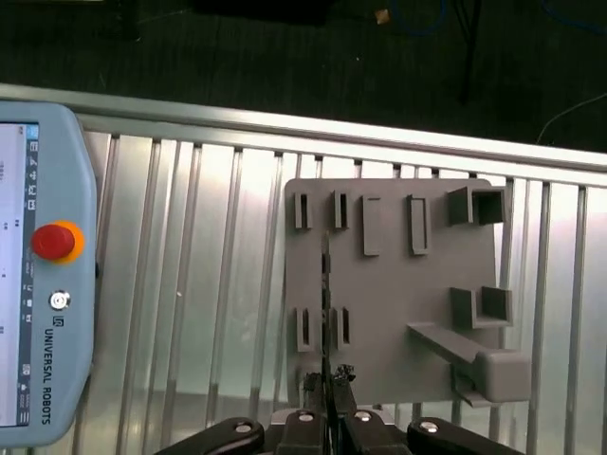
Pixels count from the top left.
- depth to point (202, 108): 363 millimeters
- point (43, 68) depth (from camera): 1115 millimeters
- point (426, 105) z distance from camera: 1202 millimeters
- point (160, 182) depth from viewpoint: 359 millimeters
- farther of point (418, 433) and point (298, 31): Point (298, 31)
